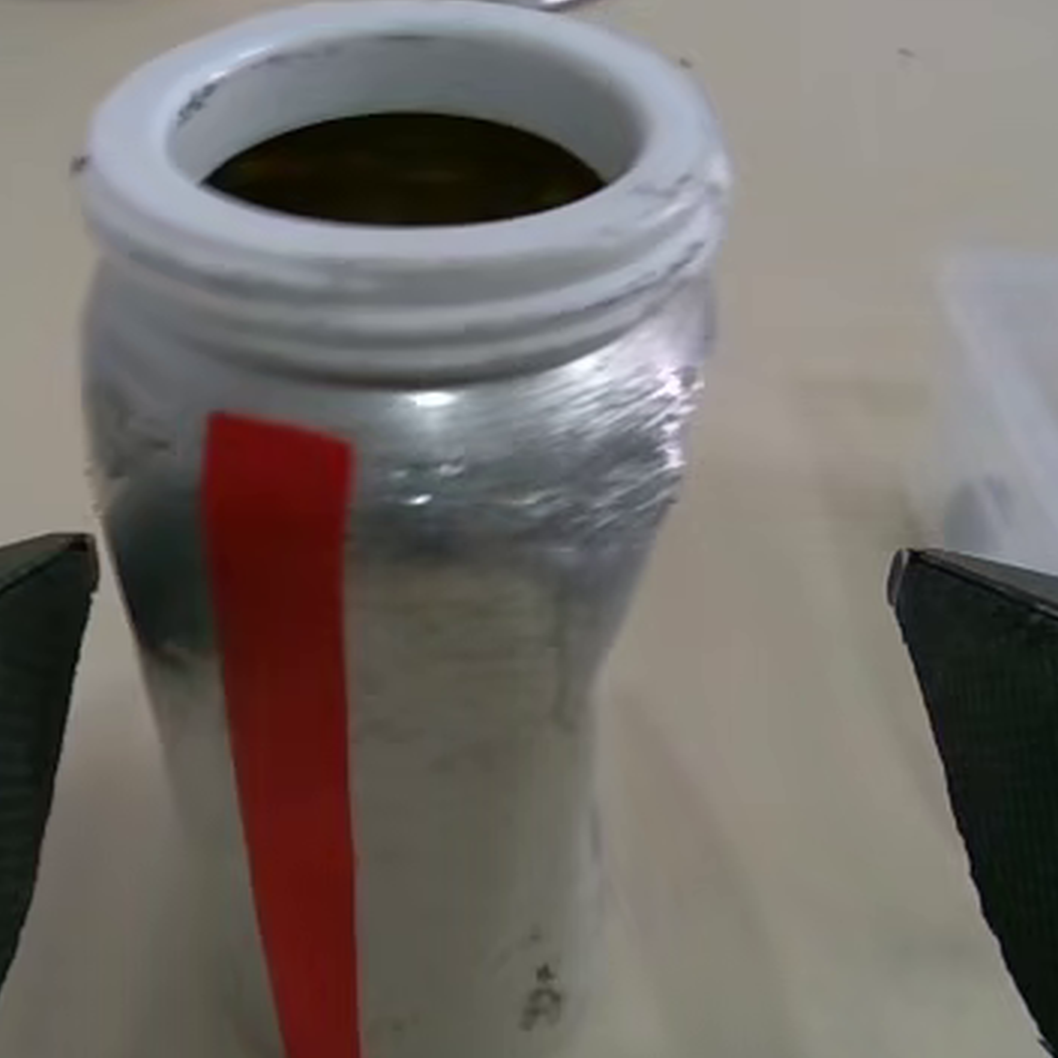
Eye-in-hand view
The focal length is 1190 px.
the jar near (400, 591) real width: 4.1 centimeters.
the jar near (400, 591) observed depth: 7.8 centimeters.
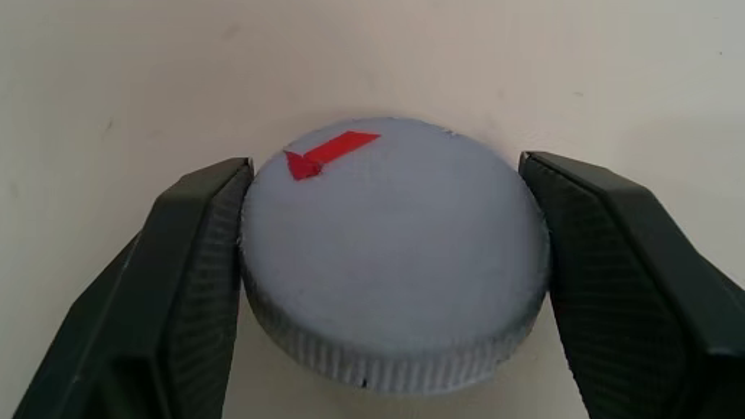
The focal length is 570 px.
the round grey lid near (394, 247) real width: 4.5 centimeters.
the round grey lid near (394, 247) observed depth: 8.2 centimeters.
